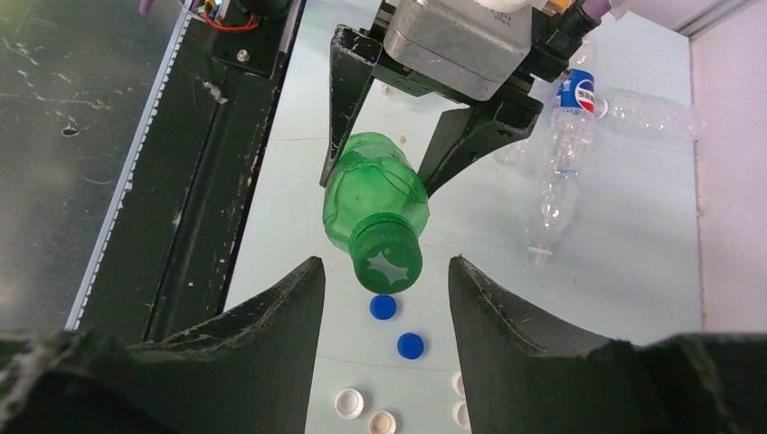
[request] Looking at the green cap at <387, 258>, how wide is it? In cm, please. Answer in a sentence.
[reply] To grasp the green cap at <387, 258>, the gripper must open about 2.8 cm.
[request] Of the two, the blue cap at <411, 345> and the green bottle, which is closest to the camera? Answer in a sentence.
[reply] Measured from the camera, the closer of the blue cap at <411, 345> and the green bottle is the green bottle.
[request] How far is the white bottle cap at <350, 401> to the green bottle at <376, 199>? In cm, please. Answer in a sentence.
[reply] A straight line from the white bottle cap at <350, 401> to the green bottle at <376, 199> would be 31.9 cm long.
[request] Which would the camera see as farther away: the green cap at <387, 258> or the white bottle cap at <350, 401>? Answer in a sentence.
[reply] Of the green cap at <387, 258> and the white bottle cap at <350, 401>, the one sitting further away is the white bottle cap.
